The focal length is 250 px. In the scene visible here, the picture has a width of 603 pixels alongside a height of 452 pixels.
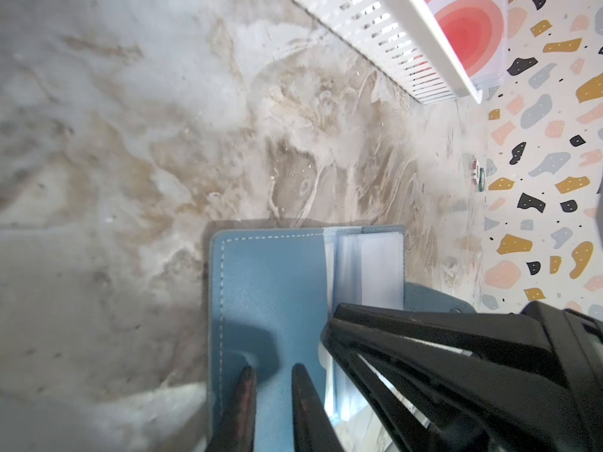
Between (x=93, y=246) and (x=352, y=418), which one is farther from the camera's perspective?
(x=352, y=418)

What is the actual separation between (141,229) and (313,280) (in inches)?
3.02

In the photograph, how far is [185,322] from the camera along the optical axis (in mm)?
78

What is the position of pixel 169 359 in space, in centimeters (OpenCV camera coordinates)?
(-4.1, 3.9, 7.4)

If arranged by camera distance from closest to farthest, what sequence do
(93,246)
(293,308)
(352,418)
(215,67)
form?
(93,246)
(215,67)
(293,308)
(352,418)

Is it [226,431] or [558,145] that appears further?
[558,145]

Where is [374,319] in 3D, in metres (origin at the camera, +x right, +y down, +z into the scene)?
(0.034, 0.042, 0.124)

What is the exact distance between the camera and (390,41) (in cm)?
14.5

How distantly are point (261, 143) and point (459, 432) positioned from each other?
13.1 centimetres

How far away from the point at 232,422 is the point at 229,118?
90 millimetres

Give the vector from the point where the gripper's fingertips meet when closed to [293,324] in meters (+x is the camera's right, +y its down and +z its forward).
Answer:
(0.007, -0.014, 0.019)

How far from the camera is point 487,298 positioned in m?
0.608

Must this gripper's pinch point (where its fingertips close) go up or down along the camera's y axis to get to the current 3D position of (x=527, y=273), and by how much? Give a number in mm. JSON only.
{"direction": "down", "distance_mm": 38}

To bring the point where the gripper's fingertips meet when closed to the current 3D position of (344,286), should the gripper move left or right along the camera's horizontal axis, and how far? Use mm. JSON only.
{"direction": "right", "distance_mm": 34}

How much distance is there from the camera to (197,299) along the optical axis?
0.081 m

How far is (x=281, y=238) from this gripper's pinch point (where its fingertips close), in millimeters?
52

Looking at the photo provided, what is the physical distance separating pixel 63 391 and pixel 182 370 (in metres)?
0.030

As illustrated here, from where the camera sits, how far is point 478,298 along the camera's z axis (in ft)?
1.680

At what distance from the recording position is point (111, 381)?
6.2cm

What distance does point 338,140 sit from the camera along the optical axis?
147mm

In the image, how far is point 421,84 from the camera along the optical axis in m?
0.203

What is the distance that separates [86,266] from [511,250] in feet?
2.386

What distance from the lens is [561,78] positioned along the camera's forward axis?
564 millimetres

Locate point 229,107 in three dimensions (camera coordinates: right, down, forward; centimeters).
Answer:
(-2.7, -4.0, 9.2)

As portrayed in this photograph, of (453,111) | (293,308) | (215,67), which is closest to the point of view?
(215,67)

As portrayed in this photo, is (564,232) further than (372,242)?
Yes

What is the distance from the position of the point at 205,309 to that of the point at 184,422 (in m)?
0.035
